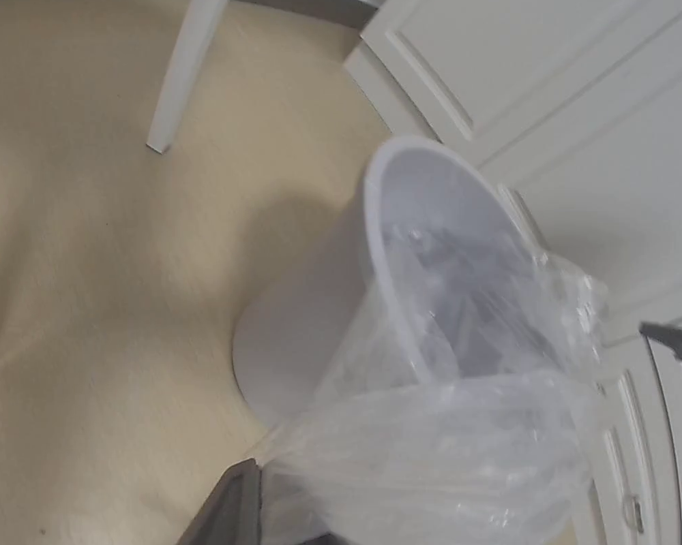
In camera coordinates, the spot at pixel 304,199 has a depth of 0.513 meters.
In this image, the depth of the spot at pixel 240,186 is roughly 0.447 meters.
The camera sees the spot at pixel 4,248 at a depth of 0.235 meters.
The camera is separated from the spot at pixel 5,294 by 0.223 meters.
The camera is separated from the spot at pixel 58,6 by 0.374 meters.
